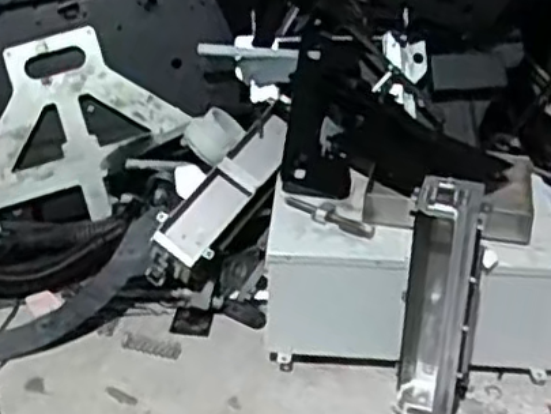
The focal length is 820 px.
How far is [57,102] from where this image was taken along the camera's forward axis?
1.423 metres

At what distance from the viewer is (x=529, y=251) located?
1.172 metres

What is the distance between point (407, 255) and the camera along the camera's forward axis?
113.1 cm

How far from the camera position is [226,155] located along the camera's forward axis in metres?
1.299

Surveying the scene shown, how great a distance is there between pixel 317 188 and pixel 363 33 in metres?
0.348

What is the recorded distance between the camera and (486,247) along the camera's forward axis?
1134 mm

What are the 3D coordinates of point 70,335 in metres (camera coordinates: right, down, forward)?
(-0.322, 0.201, 1.300)

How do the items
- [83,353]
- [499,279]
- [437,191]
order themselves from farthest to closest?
1. [83,353]
2. [499,279]
3. [437,191]

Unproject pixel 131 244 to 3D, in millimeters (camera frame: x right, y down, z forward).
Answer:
(-231, 59, 1323)

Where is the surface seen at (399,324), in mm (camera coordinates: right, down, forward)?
(176, 167, 1188)

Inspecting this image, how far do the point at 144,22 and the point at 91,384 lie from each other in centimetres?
61.0

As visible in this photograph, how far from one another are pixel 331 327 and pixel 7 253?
57.5 cm

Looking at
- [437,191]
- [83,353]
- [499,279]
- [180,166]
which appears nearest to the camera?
[437,191]

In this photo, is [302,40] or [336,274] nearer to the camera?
[336,274]

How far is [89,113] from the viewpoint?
56.44 inches

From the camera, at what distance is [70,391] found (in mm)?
1211

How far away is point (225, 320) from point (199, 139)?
294 mm

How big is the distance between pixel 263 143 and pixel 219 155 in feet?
0.239

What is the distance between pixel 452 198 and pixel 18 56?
79.9cm

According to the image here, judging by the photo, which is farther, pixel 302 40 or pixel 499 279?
pixel 302 40

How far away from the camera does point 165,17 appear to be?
1.411 metres

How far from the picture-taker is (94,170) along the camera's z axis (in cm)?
145.6

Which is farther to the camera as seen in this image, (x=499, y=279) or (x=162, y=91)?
(x=162, y=91)
